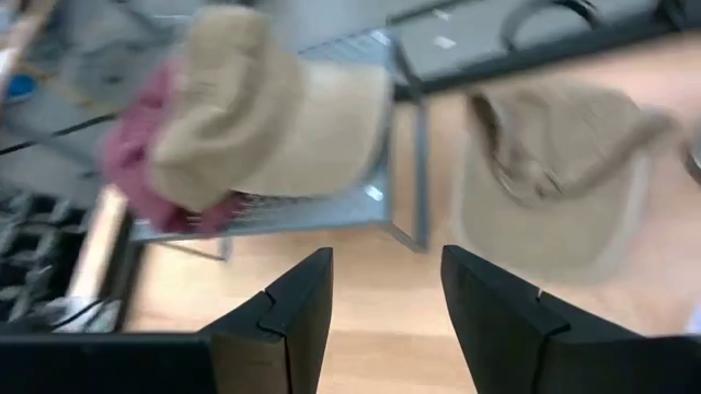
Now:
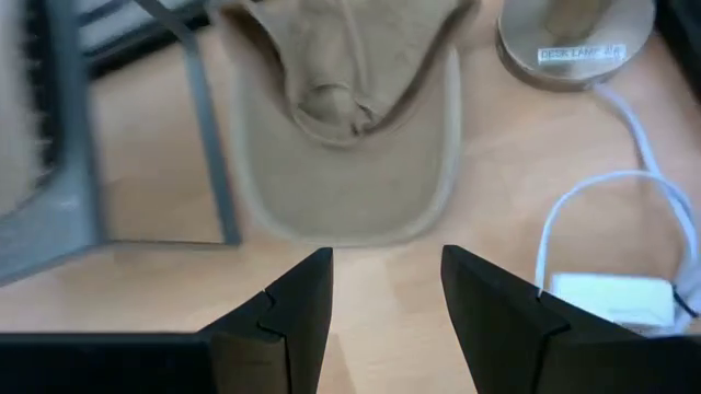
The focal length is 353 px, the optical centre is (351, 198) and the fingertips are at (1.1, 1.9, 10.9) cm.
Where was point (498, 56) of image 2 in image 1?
[687, 164]
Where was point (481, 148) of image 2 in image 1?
[654, 230]
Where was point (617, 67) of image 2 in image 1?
out of view
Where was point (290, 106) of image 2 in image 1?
[494, 165]
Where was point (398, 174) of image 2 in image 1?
[571, 234]
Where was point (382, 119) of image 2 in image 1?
[566, 191]
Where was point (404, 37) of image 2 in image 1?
[597, 133]
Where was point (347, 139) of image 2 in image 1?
[531, 196]
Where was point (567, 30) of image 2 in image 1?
out of view
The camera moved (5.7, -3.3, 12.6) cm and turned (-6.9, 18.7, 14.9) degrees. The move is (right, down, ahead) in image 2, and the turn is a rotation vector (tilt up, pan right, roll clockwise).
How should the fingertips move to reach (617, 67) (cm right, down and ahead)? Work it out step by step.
In image 1: out of view, so can't triangulate
Estimated depth ≈ 24.0 cm
Right of the camera ≈ 18.3 cm
Down from the camera ≈ -9.1 cm
Offset = (right, down, depth) − fingertips = (18.3, -9.1, 24.0) − (1.1, 1.9, 10.9) = (17.2, -11.0, 13.1) cm
Is that point where the fingertips would close? no
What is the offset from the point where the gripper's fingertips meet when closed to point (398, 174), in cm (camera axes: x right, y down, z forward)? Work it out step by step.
In image 1: (571, 234)
Lens distortion: small, but the shift is too small to rely on once the turn is undone
Estimated depth ≈ 27.7 cm
Right of the camera = (x − centre x) × depth / focal length = (398 − 351) × 27.7 / 353 = 3.7 cm
Down from the camera = (y − centre y) × depth / focal length = (174 − 198) × 27.7 / 353 = -1.9 cm
Offset = (right, down, depth) − fingertips = (3.7, -1.9, 27.7) − (1.1, 1.9, 10.9) = (2.6, -3.8, 16.8) cm
Is that point where the fingertips would close? no
